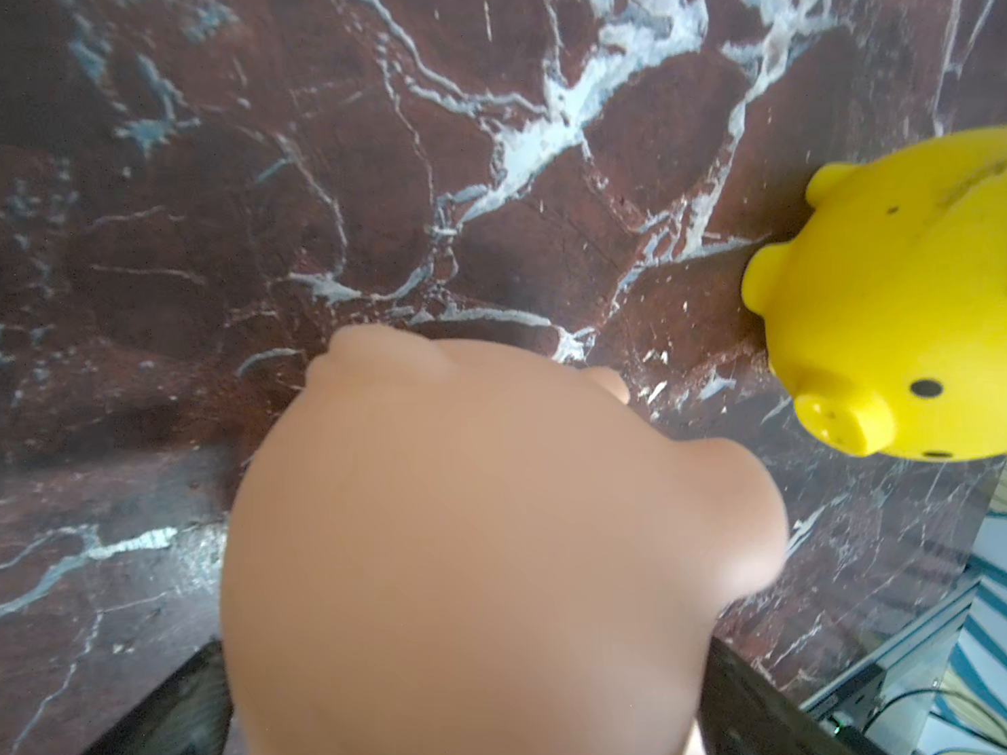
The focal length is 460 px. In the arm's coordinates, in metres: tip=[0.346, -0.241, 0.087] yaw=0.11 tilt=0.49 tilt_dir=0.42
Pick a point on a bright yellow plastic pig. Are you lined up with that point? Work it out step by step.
Bright yellow plastic pig: pixel (934, 302)
Where the gripper would land: (365, 496)
Gap right in the picture: about 0.164 m
Gap up in the picture: about 0.058 m
Picture right, in the arm's axes = (cos(yaw), sin(yaw)) = (cos(0.11), sin(0.11)) = (0.994, 0.110)
Picture up, in the arm's axes = (-sin(yaw), cos(yaw)) = (-0.110, 0.994)
Move = gap right * picture right + gap up * picture up = 0.164 * (0.994, 0.110) + 0.058 * (-0.110, 0.994) = (0.157, 0.076) m
New position = tip + move = (0.346, -0.241) + (0.157, 0.076) = (0.503, -0.165) m
Length of the move = sqrt(0.157^2 + 0.076^2) = 0.174 m
Lined up (within 0.02 m)? 0.174 >= 0.02, so no
